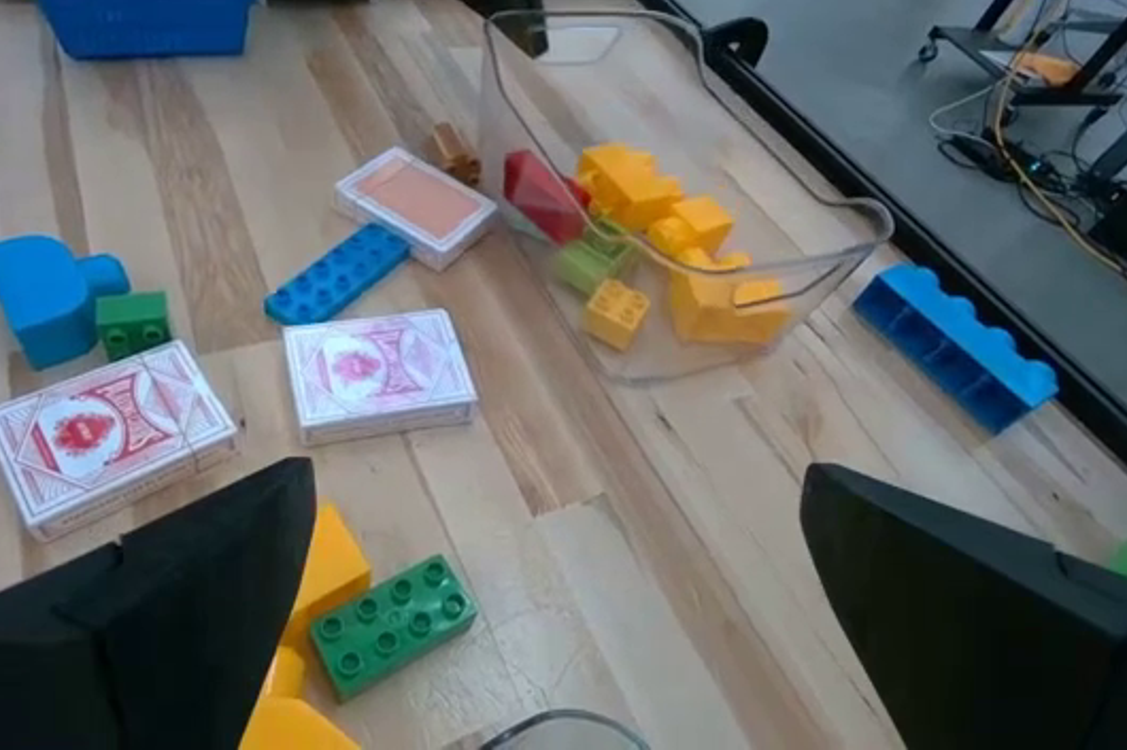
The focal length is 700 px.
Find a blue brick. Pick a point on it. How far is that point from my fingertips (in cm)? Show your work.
Where the fingertips would meet: pixel (566, 487), depth ≈ 10.9 cm
Blue brick: pixel (1000, 385), depth ≈ 44.1 cm
Forward = object depth - fingertip depth = 44.1 - 10.9 = 33.2 cm
Right of the fingertips ≈ 31.2 cm
Down from the fingertips ≈ -0.8 cm
Total distance = √(forward² + right² + down²) = √(33.2² + 31.2² + (-0.8)²) = 45.6 cm
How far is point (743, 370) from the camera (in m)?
0.45
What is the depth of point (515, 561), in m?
0.33
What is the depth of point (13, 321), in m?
0.33
